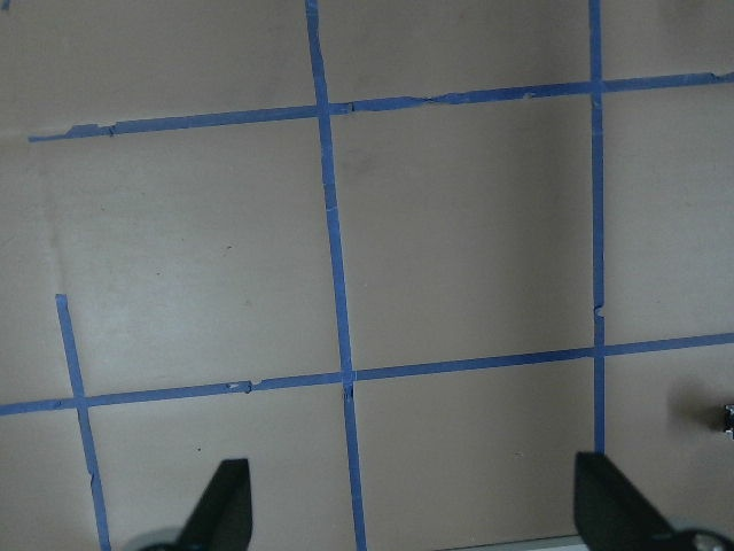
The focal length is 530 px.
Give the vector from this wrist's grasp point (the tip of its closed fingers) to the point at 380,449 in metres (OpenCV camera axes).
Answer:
(-0.001, 0.108, 0.352)

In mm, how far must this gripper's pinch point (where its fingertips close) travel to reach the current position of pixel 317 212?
334

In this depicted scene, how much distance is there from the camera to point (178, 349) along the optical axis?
1.587ft

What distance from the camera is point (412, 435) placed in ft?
1.680

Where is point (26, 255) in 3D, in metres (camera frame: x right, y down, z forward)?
(-0.297, -0.019, 0.461)

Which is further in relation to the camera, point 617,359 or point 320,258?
point 617,359

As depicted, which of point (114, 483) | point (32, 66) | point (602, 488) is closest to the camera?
point (602, 488)

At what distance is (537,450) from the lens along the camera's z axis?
521mm

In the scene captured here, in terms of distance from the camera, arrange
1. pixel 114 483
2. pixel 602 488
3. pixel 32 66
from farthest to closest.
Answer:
pixel 114 483, pixel 32 66, pixel 602 488

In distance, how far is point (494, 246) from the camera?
482mm

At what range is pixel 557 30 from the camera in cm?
45.0

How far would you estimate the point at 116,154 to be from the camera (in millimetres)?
451

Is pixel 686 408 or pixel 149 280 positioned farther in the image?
pixel 686 408

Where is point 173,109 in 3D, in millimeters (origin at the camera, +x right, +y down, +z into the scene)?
(-164, -140, 447)

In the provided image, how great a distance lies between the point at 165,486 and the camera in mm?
507

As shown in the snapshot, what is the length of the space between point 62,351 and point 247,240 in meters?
0.195

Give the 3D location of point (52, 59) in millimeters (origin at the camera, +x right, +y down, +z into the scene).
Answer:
(-260, -179, 435)

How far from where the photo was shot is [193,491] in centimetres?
51.0

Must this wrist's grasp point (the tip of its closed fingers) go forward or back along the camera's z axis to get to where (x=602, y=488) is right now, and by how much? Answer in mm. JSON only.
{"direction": "back", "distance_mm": 33}

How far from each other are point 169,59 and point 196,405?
30.4 centimetres

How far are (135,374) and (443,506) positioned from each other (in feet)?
1.053

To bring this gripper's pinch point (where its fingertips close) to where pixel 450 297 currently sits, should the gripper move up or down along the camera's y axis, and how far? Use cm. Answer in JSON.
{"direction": "up", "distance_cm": 3.9}

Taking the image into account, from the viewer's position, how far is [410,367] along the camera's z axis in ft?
1.639

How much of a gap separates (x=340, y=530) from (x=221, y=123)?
0.400 metres

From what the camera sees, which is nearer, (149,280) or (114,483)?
(149,280)

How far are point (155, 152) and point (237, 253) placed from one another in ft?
0.358

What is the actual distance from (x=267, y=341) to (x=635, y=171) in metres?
0.365
